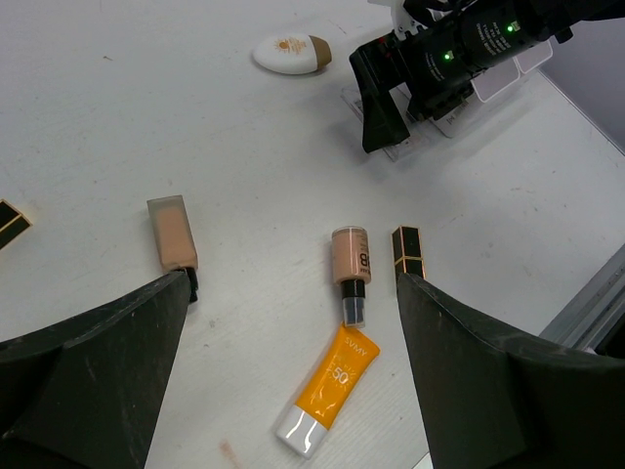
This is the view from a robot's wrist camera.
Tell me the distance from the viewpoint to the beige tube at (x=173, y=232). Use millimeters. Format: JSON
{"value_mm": 338}

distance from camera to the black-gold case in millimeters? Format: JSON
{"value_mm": 398}

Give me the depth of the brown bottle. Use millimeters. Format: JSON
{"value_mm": 364}

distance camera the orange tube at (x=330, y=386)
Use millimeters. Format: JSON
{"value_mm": 327}

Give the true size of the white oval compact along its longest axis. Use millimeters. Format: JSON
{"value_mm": 100}

